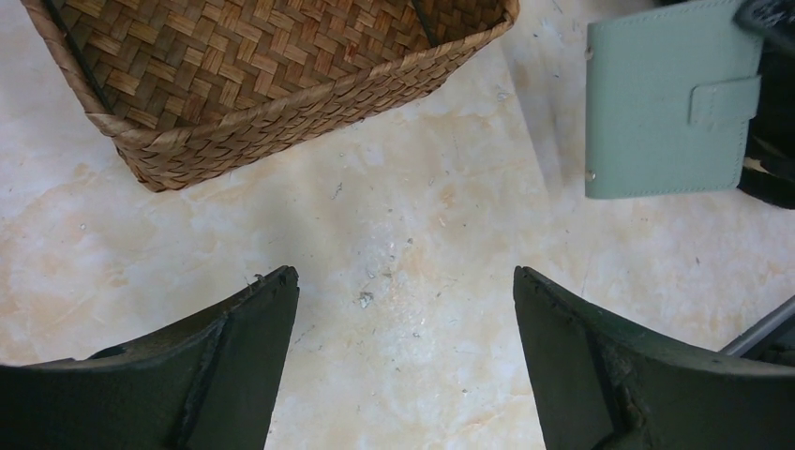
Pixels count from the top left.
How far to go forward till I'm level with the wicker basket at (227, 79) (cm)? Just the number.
11.3
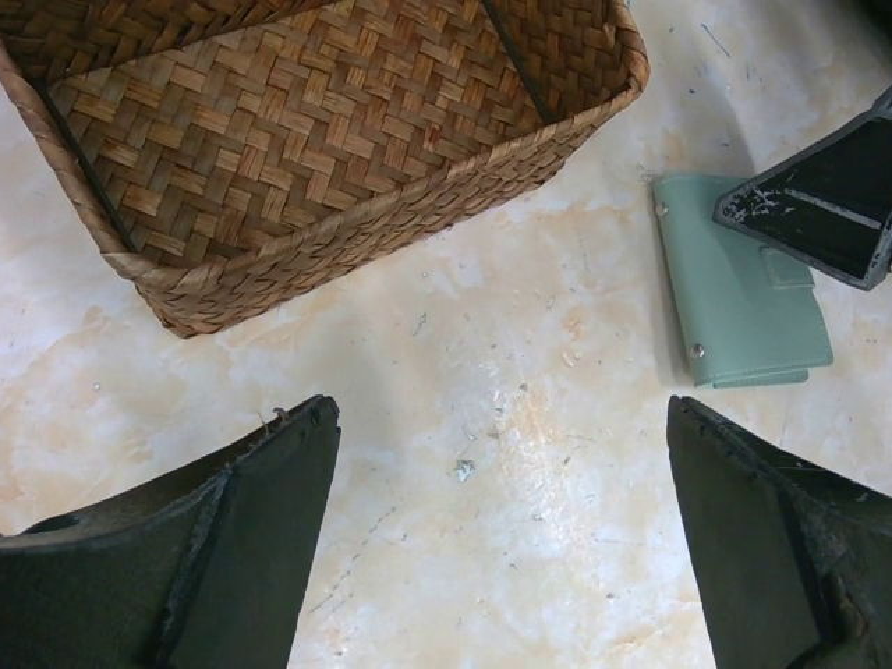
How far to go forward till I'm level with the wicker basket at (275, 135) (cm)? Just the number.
13.8
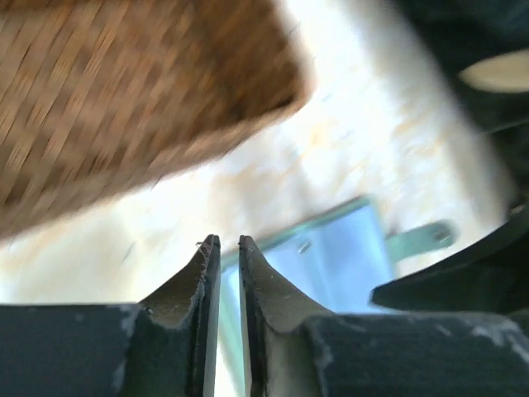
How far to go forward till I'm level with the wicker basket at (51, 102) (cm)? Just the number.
8.5
